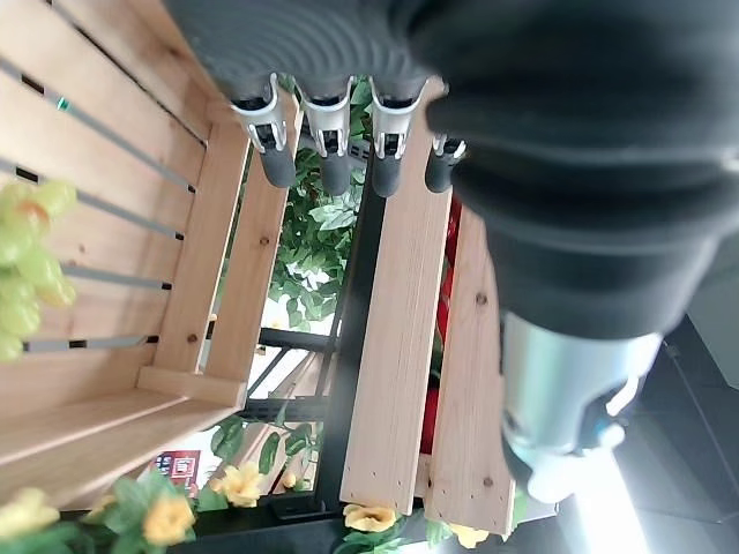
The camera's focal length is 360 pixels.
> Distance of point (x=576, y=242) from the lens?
6.3 cm.
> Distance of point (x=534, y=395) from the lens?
9.9 cm.
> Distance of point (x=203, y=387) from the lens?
45.9 cm.
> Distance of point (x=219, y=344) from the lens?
47.6 cm.
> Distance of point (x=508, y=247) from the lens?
7.4 cm.
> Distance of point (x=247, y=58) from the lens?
7.6 cm.
